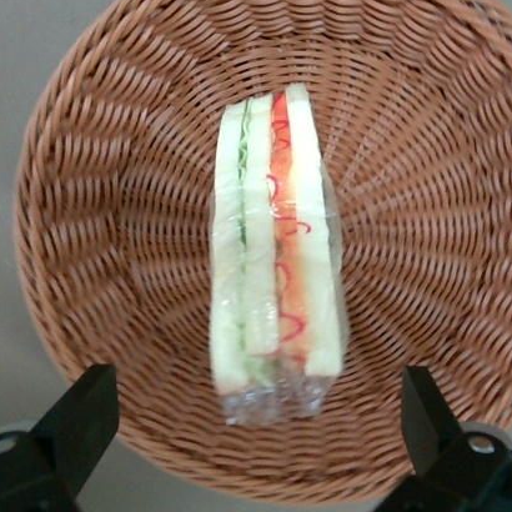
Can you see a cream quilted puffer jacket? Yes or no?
no
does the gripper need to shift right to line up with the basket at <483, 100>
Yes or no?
yes
